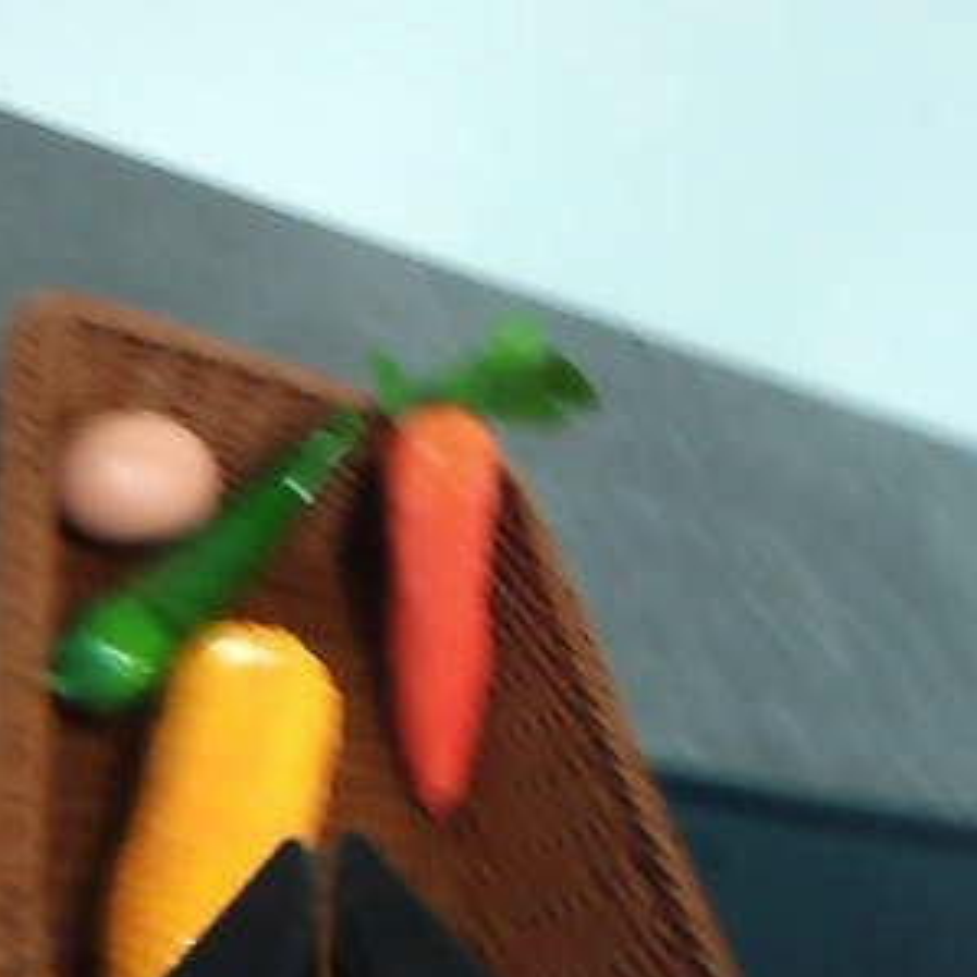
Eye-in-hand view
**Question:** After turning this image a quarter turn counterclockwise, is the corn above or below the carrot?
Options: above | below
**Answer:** below

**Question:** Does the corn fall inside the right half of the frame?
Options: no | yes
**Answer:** no

